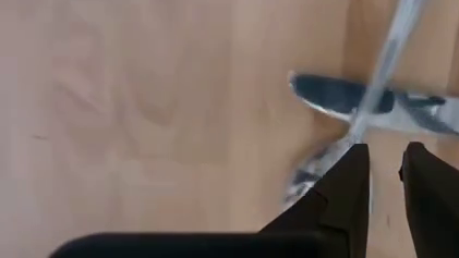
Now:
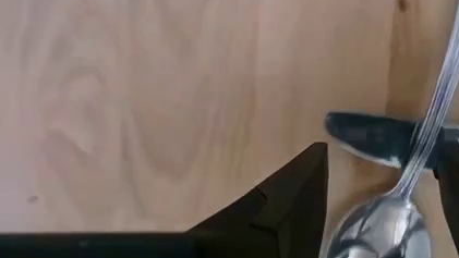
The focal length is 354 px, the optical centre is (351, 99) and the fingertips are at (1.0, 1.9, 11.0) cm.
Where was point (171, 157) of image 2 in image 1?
[158, 105]
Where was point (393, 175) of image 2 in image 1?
[344, 127]
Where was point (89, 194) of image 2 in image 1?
[88, 136]
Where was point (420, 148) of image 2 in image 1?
[368, 106]
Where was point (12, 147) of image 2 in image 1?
[20, 94]
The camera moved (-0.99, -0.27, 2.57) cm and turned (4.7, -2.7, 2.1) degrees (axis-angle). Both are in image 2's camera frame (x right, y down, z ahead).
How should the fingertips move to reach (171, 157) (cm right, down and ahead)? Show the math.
Match in image 1: (158, 105)
Lens distortion: small
With the camera's turn undone = (158, 105) rotated by (-4.7, 2.7, -2.1) degrees = (179, 140)
Shift in y = 140 − 157 = -17 px
Pixels from centre = 140 − 99 = 41 px
Depth = (focal length × move down − pixels from centre × move ahead) / shift = (354 × (-0.27) − 41 × 2.57) / (-17) = (-95.58 − 105.37) / (-17) = -200.95 / (-17) = 11.8 cm
Right of the camera = (x − centre x) × depth / focal length = (171 − 351) × 11.8 / 354 = -6.0 cm
Down from the camera = (y − centre y) × depth / focal length = (157 − 99) × 11.8 / 354 = 1.9 cm
Offset = (right, down, depth) − fingertips = (-6.0, 1.9, 11.8) − (1.0, 1.9, 11.0) = (-7.0, 0.0, 0.8) cm
Between the fingers? no
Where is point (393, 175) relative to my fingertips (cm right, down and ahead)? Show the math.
Match in image 1: (344, 127)
Lens distortion: small
With the camera's turn undone = (344, 127) rotated by (-4.7, 2.7, -2.1) degrees = (362, 156)
Shift in x = 362 − 393 = -31 px
Pixels from centre = 362 − 351 = 11 px
Depth = (focal length × move right − pixels from centre × move ahead) / shift = (354 × (-0.99) − 11 × 2.57) / (-31) = (-350.46 − 28.27) / (-31) = -378.73 / (-31) = 12.2 cm
Right of the camera = (x − centre x) × depth / focal length = (393 − 351) × 12.2 / 354 = 1.4 cm
Down from the camera = (y − centre y) × depth / focal length = (175 − 99) × 12.2 / 354 = 2.6 cm
Offset = (right, down, depth) − fingertips = (1.4, 2.6, 12.2) − (1.0, 1.9, 11.0) = (0.4, 0.7, 1.2) cm
Between the fingers? maybe
